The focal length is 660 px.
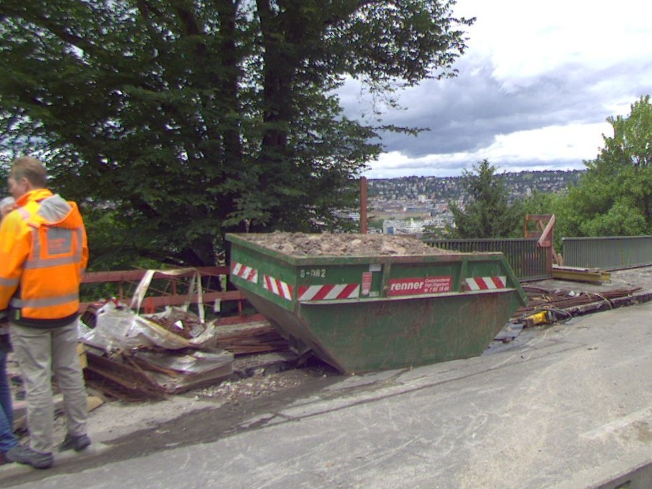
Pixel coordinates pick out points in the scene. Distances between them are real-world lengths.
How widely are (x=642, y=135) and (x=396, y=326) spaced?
36046 mm

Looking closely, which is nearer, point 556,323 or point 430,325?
point 430,325

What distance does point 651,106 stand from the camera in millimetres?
36530

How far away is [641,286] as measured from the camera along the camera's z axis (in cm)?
1477

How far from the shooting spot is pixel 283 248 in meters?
6.71

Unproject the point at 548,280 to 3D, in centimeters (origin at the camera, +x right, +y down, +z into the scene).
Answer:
(554, 86, 1582)

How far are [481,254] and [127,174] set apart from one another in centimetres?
763

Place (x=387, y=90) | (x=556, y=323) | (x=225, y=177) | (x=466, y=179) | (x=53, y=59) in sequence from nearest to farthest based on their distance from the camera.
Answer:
1. (x=556, y=323)
2. (x=53, y=59)
3. (x=225, y=177)
4. (x=387, y=90)
5. (x=466, y=179)

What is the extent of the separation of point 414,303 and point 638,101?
38.1m

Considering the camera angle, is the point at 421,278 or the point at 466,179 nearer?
the point at 421,278

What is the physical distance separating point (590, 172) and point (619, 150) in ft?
7.33

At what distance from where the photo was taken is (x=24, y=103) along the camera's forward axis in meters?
10.3

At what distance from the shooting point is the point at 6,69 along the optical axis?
923 cm

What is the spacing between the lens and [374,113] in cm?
1769

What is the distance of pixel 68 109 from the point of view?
10.3 metres

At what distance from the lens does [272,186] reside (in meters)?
11.0

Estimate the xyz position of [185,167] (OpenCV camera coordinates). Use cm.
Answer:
(-218, -116, 1066)

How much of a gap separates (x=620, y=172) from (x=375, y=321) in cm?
3493

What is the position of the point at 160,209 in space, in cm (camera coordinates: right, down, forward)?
(-261, -55, 1092)

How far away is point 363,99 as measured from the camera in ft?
58.0

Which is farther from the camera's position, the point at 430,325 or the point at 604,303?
the point at 604,303

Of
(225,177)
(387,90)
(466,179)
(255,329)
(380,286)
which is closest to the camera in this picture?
(380,286)

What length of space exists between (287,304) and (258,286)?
0.74 meters
